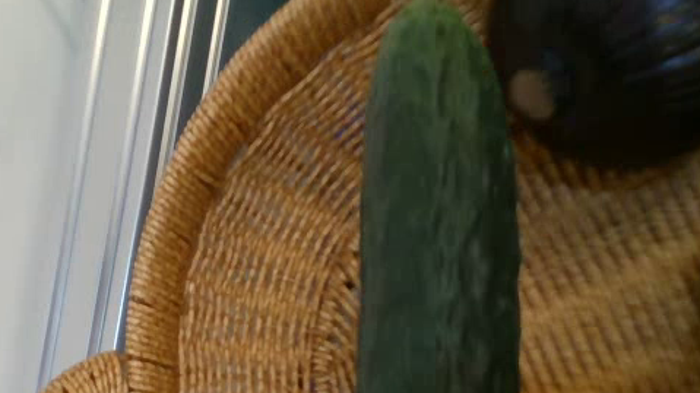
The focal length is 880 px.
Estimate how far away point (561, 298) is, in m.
0.311
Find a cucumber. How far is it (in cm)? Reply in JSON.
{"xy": [440, 300], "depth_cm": 16.0}
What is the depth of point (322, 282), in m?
0.348
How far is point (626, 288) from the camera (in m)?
0.301
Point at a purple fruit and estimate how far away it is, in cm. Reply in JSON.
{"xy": [623, 65], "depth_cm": 24.4}
